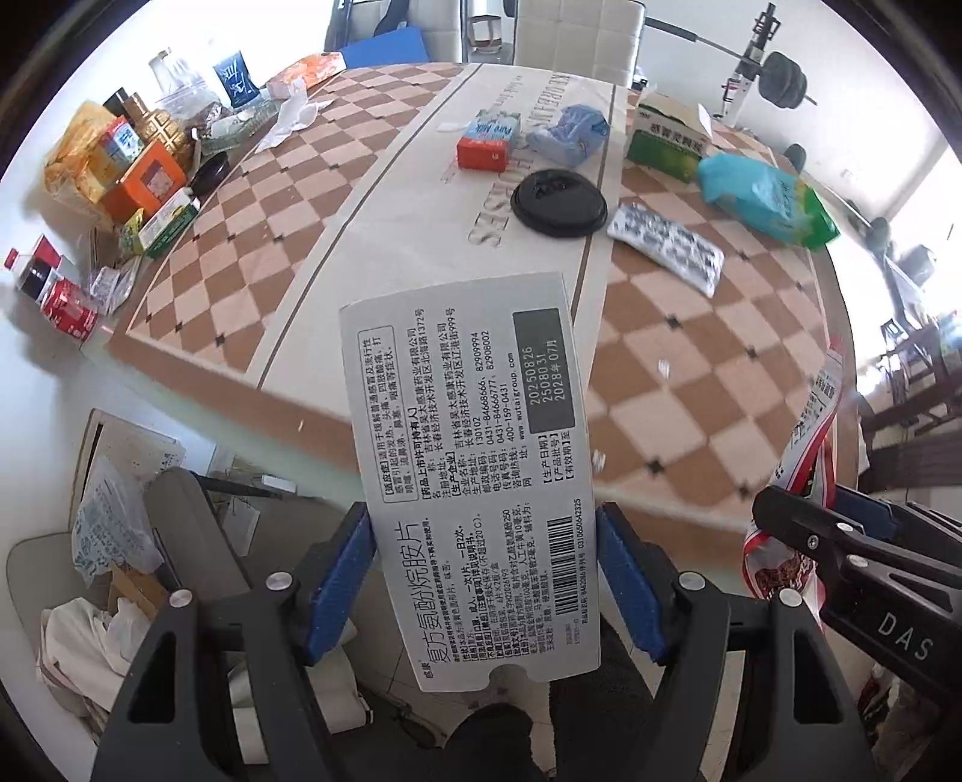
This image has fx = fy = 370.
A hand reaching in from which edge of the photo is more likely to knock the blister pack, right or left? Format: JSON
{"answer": "right"}
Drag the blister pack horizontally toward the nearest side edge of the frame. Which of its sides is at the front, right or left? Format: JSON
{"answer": "right"}
